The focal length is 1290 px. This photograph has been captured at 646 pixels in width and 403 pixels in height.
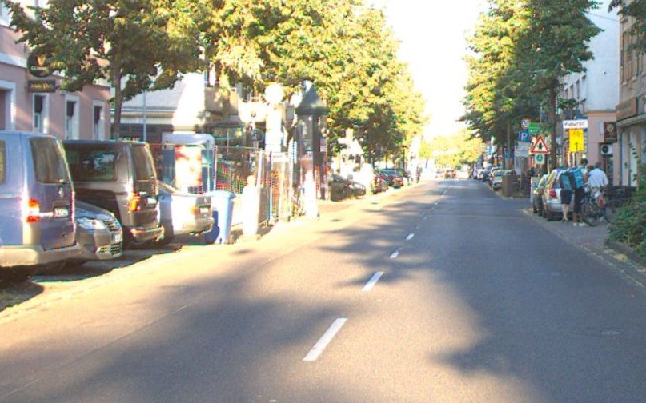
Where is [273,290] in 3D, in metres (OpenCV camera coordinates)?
(-0.61, 1.07, 16.53)

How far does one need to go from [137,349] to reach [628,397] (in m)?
4.66

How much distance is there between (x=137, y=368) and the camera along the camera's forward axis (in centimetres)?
1025

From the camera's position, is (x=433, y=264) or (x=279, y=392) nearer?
(x=279, y=392)

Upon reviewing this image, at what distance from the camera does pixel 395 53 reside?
227 ft

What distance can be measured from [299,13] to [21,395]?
1259 inches

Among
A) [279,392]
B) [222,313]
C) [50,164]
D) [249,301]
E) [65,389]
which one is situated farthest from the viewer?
[50,164]

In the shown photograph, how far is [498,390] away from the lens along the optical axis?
28.8ft

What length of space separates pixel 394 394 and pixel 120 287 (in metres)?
9.61

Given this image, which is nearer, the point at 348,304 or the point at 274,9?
the point at 348,304

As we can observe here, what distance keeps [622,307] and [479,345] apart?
3.63 m

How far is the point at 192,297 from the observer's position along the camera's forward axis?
1604cm

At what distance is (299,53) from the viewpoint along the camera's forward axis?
41.0 meters

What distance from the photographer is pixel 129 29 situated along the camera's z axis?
28.4 metres

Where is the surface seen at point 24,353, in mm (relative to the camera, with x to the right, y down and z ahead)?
(-2489, 1223, 11378)

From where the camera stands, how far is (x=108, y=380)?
9.76 meters

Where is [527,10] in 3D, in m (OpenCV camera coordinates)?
(7.80, -6.98, 48.95)

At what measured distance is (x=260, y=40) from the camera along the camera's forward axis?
4115 cm

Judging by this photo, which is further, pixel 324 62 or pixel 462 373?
pixel 324 62

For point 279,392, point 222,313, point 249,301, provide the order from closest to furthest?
point 279,392, point 222,313, point 249,301

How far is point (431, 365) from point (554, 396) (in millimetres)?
1496

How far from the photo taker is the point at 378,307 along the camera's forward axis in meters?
14.2

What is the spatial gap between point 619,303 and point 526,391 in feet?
19.9
